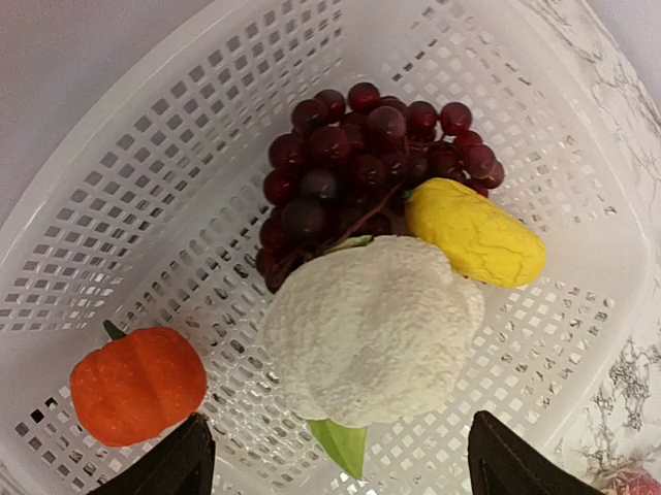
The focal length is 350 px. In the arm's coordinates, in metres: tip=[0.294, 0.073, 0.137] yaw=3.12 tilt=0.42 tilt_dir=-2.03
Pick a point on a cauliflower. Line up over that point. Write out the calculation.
Cauliflower: pixel (372, 330)
Spot straight below the gripper: (319, 374)
Error right in the image: about 0.021 m
Error up in the image: about 0.020 m
Image right, in the arm's axes = (cos(yaw), sin(yaw)) = (cos(3.12), sin(3.12)) = (-1.000, 0.022)
Image up, in the arm's axes = (-sin(yaw), cos(yaw)) = (-0.022, -1.000)
Move = error right * image right + error up * image up = 0.021 * (-1.000, 0.022) + 0.020 * (-0.022, -1.000) = (-0.021, -0.020) m
Goal = tip + move = (0.294, 0.073) + (-0.021, -0.020) = (0.273, 0.053) m
Distance to move = sqrt((-0.021)^2 + (-0.020)^2) = 0.029 m
Lined up already (within 0.02 m)? 0.029 >= 0.02, so no
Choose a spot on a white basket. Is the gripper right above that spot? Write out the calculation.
White basket: pixel (155, 154)
Spot straight below the gripper: (319, 374)
Error right in the image: about -0.073 m
Error up in the image: about 0.098 m
Image right, in the arm's axes = (cos(yaw), sin(yaw)) = (cos(3.12), sin(3.12)) = (-1.000, 0.022)
Image up, in the arm's axes = (-sin(yaw), cos(yaw)) = (-0.022, -1.000)
Move = error right * image right + error up * image up = -0.073 * (-1.000, 0.022) + 0.098 * (-0.022, -1.000) = (0.071, -0.100) m
Goal = tip + move = (0.294, 0.073) + (0.071, -0.100) = (0.365, -0.027) m
Distance to move = sqrt(0.071^2 + (-0.100)^2) = 0.123 m
Lined up (within 0.02 m)? 0.123 >= 0.02, so no
